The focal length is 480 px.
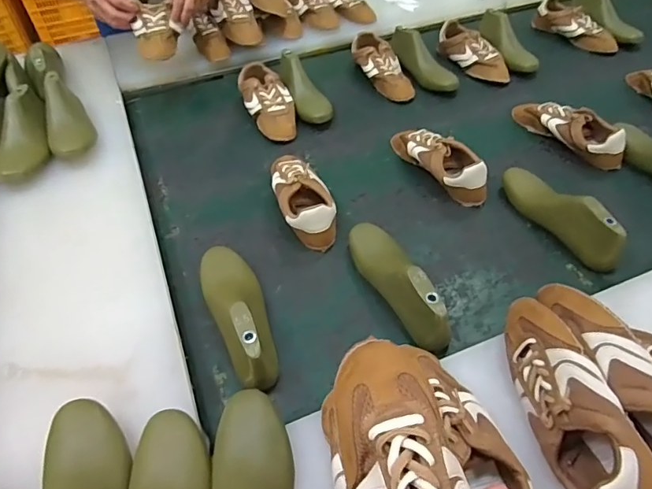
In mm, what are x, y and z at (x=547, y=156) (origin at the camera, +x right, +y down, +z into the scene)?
(419, -167, 889)

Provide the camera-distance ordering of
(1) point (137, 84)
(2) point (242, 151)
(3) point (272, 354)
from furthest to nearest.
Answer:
(1) point (137, 84) → (2) point (242, 151) → (3) point (272, 354)

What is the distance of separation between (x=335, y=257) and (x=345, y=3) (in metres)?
0.76

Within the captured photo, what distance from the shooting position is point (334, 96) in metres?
1.07

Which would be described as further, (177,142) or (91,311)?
(177,142)

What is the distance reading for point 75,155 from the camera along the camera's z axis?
84.0 cm

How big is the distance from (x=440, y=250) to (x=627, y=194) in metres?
0.36

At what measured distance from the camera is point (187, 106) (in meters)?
1.07

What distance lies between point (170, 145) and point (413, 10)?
28.69 inches

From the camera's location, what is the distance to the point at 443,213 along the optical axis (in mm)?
789

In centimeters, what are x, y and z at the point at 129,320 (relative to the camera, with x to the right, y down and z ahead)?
(-25.6, 9.9, 63.3)

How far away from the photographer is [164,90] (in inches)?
43.03

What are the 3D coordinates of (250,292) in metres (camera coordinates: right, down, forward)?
(-0.105, 0.067, 0.670)

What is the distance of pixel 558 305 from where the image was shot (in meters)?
0.54

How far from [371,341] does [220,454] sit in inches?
8.56

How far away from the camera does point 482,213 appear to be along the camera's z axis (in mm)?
798

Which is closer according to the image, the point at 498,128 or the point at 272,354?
the point at 272,354

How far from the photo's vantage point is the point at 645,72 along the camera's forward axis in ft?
3.28

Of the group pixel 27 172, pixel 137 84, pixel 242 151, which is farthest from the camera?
pixel 137 84

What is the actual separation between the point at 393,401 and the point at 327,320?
0.35 meters

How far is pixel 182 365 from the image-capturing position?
0.59 meters

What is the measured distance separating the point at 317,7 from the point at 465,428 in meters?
1.06
